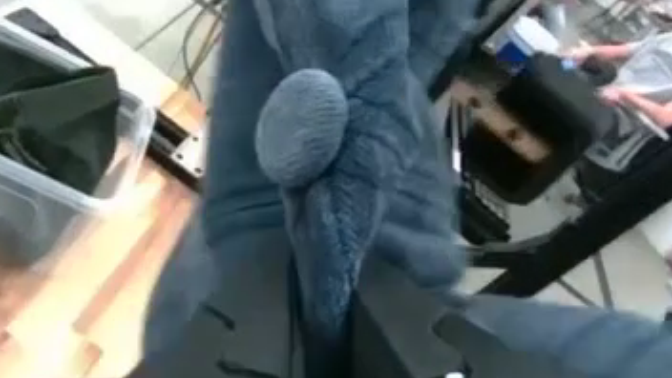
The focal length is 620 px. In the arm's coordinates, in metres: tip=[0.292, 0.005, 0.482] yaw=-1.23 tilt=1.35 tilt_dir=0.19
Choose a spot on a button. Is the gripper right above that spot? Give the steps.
Button: at (302, 128)
Where the gripper would land: (314, 258)
Gap right in the picture ≈ -0.017 m
Gap up in the picture ≈ 0.004 m
Picture right, in the arm's axes = (cos(yaw), sin(yaw)) = (cos(-1.23), sin(-1.23)) = (0.334, -0.942)
Picture up, in the arm's axes = (-sin(yaw), cos(yaw)) = (0.942, 0.334)
Move = gap right · picture right + gap up · picture up = -0.017 · (0.334, -0.942) + 0.004 · (0.942, 0.334) = (-0.002, 0.017) m
New position = tip + move = (0.292, 0.005) + (-0.002, 0.017) = (0.290, 0.022) m
Length of the move = √((-0.002)² + 0.017²) = 0.017 m
Lined up (within 0.02 m)? 0.017 < 0.02, so yes
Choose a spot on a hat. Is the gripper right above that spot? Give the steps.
Hat: at (357, 31)
Where the gripper would land: (314, 258)
Gap right in the picture ≈ -0.012 m (measured in the arm's xy plane; from this camera angle, the point appears right of the landing spot)
Gap up in the picture ≈ 0.022 m
Picture right, in the arm's axes = (cos(yaw), sin(yaw)) = (cos(-1.23), sin(-1.23)) = (0.334, -0.942)
Picture up, in the arm's axes = (-sin(yaw), cos(yaw)) = (0.942, 0.334)
Move = gap right · picture right + gap up · picture up = -0.012 · (0.334, -0.942) + 0.022 · (0.942, 0.334) = (0.017, 0.019) m
New position = tip + move = (0.292, 0.005) + (0.017, 0.019) = (0.309, 0.024) m
Length of the move = √(0.017² + 0.019²) = 0.025 m
Lined up (within 0.02 m)? 0.025 ≥ 0.02, so no
